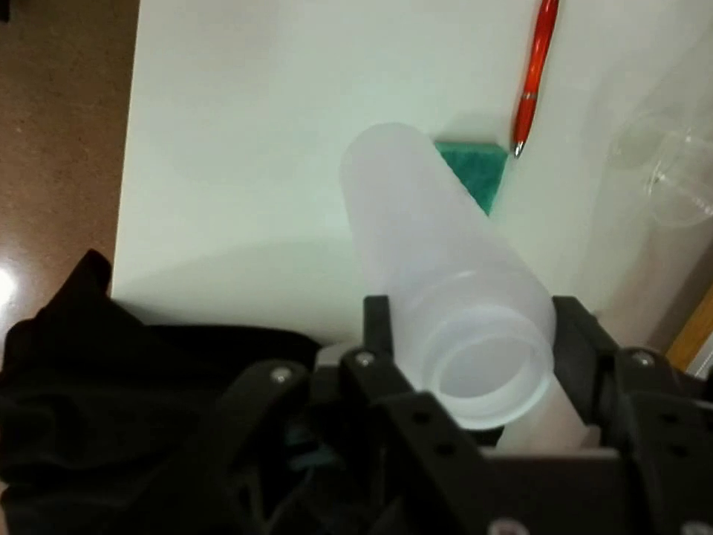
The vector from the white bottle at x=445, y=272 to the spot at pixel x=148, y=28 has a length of twenty-eight centimetres.
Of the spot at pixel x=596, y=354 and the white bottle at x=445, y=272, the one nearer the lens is the spot at pixel x=596, y=354.
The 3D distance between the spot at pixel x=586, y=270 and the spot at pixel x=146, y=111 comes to forty-four centimetres.
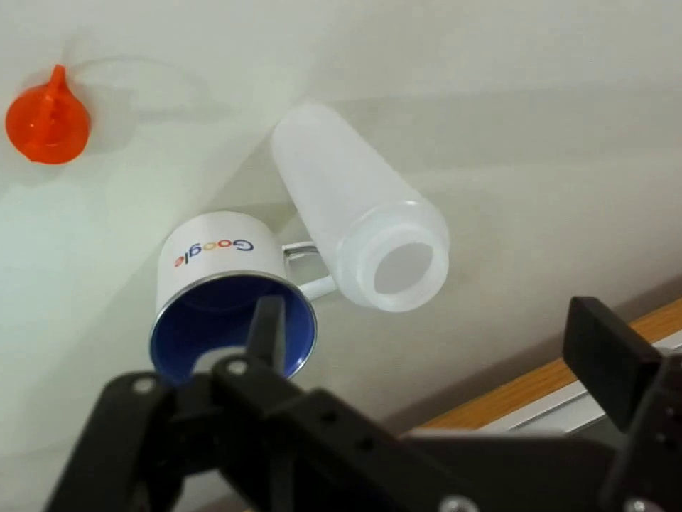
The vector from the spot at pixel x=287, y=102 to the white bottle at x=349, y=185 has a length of thirteen centimetres.
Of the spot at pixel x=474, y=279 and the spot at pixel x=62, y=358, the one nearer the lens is the spot at pixel x=62, y=358.
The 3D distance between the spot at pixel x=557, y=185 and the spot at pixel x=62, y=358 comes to forty centimetres.
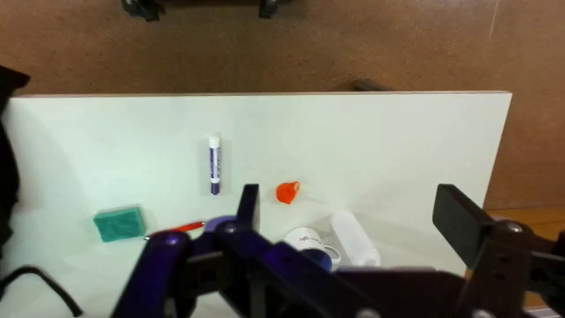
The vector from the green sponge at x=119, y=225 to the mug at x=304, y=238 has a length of thirty-seven centimetres.
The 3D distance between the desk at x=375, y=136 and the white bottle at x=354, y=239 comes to twenty-two centimetres.
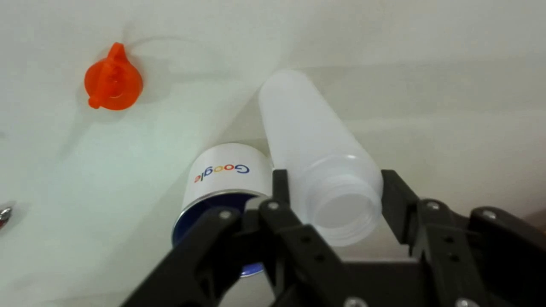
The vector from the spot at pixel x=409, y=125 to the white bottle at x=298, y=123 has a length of eighteen centimetres.
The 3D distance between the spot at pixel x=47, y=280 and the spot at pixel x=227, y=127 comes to twenty-nine centimetres.
